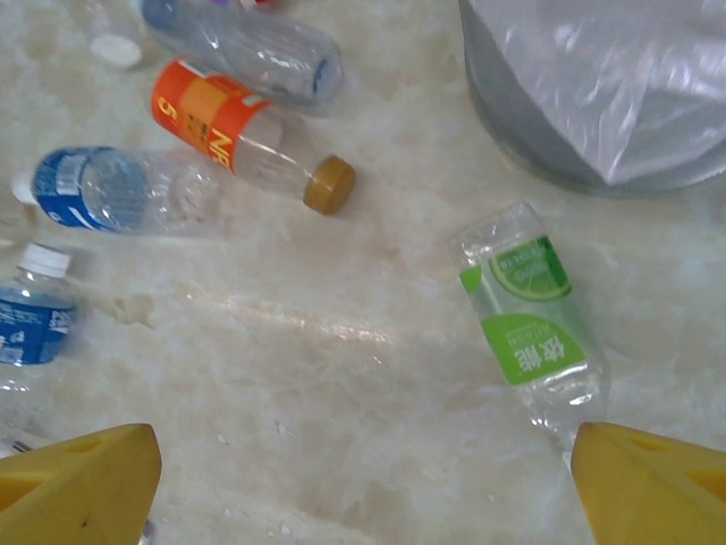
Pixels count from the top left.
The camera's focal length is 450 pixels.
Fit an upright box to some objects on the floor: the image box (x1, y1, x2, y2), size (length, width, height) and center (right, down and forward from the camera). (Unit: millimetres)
1. clear plastic bottle: [151, 59, 356, 215], [147, 54, 64], [-73, -92, 322] mm

